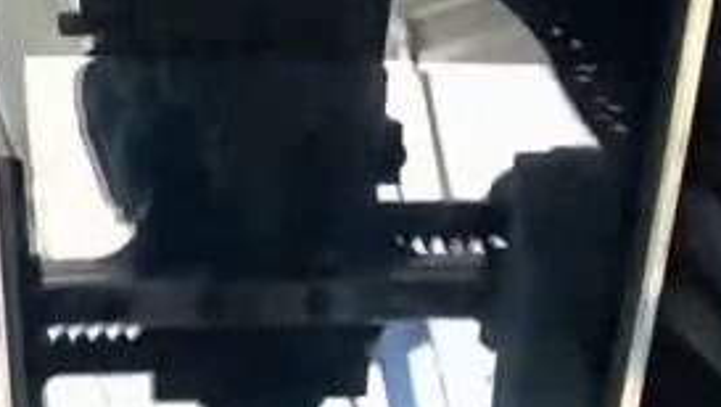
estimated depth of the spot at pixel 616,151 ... 10 centimetres
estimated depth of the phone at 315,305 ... 9 centimetres
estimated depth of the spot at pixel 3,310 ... 9 centimetres
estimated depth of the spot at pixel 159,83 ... 9 centimetres
